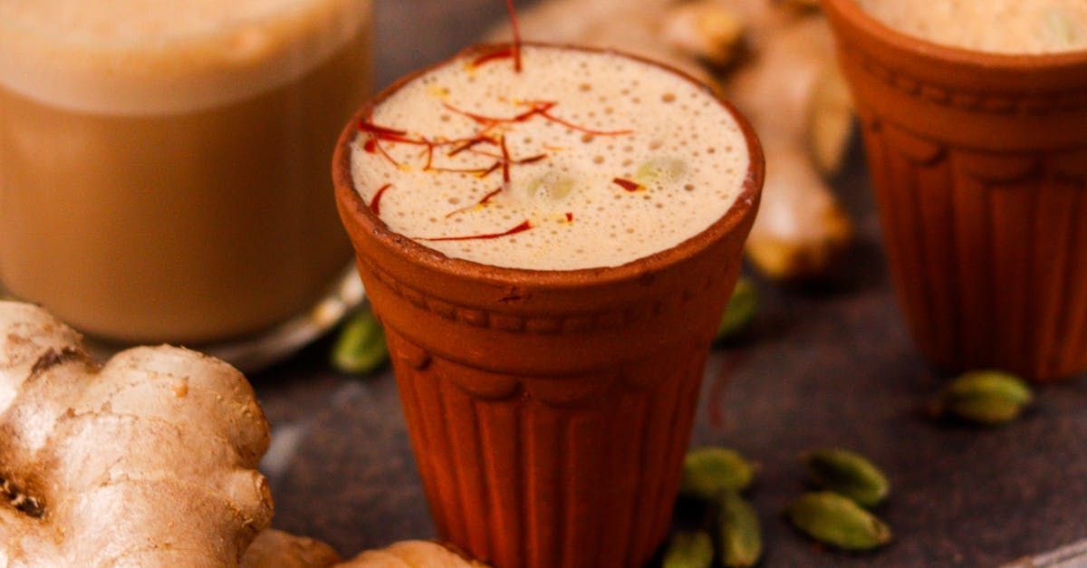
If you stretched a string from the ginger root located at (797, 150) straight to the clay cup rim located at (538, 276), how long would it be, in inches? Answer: 5.9 in.
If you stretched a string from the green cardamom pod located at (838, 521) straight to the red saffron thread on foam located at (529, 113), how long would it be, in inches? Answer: 3.6 in.
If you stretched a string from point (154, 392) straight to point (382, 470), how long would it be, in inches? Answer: 3.0 in.
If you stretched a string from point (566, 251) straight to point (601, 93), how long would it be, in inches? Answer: 1.7 in.
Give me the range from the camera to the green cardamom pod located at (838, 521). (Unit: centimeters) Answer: 36.5 cm.
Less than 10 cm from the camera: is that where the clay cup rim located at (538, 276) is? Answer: No.
